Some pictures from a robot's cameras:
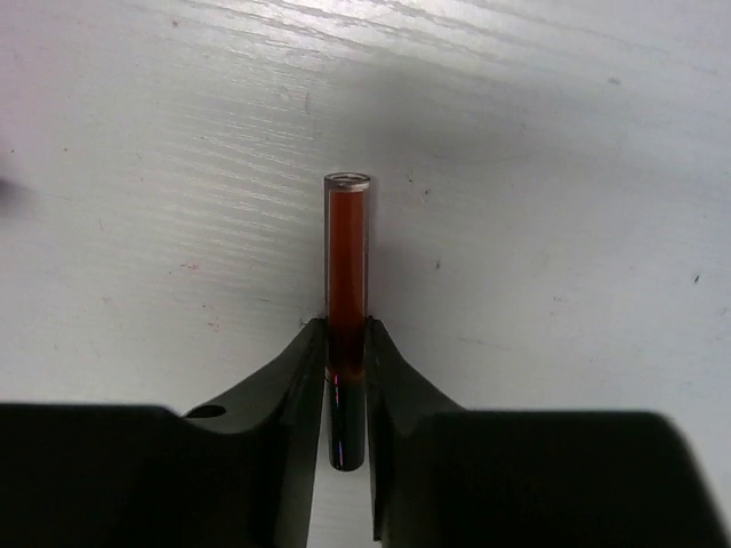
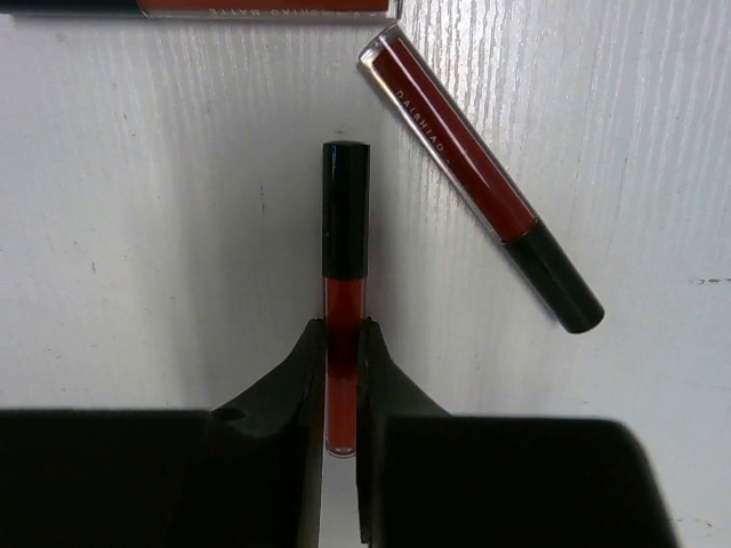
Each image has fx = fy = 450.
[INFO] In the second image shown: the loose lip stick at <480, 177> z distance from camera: 122 millimeters
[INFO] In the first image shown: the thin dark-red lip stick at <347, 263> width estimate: 11 millimeters
